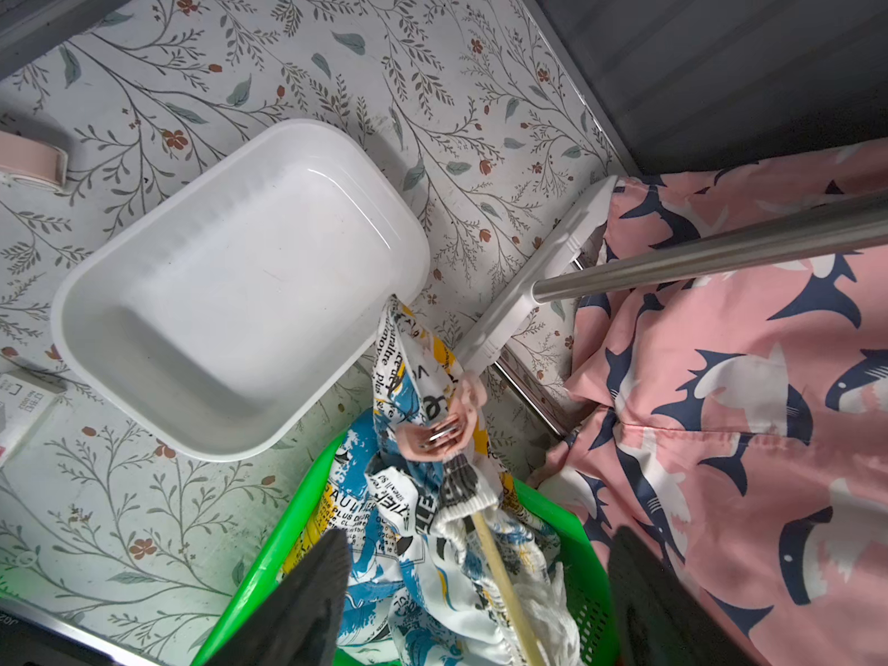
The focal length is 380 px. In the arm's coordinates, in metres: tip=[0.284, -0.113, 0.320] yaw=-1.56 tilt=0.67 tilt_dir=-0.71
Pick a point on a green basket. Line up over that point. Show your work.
Green basket: at (598, 591)
Going straight down, the gripper lands at: (332, 395)
Gap right in the image: about 0.268 m
Gap up in the image: about -0.214 m
Image right, in the arm's axes = (cos(yaw), sin(yaw)) = (cos(-1.56), sin(-1.56)) = (0.011, -1.000)
Image up, in the arm's axes = (-sin(yaw), cos(yaw)) = (1.000, 0.011)
Move = gap right * image right + gap up * image up = 0.268 * (0.011, -1.000) + (-0.214) * (1.000, 0.011) = (-0.211, -0.270) m
Target = tip + move = (0.284, -0.113) + (-0.211, -0.270) = (0.073, -0.383) m
Distance to move = sqrt((-0.211)^2 + (-0.270)^2) = 0.343 m
Lined up already (within 0.02 m)? 0.343 >= 0.02, so no
